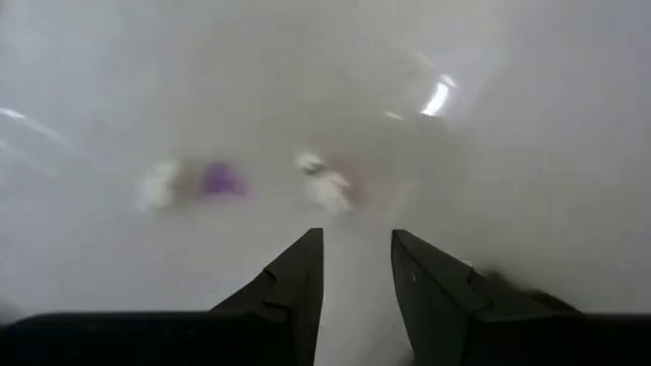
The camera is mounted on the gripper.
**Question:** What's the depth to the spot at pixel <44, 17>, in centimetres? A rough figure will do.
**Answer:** Looks like 16cm.

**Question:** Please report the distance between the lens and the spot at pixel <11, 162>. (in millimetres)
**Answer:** Its depth is about 183mm.

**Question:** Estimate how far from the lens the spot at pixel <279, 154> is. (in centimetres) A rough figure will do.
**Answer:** Close to 18cm.

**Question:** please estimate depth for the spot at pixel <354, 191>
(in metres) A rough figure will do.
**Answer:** Approximately 0.18m.

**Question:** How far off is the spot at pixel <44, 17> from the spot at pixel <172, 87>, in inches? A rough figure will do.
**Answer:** Just about 3in.

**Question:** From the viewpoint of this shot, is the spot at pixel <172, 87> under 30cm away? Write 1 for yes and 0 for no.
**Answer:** 1

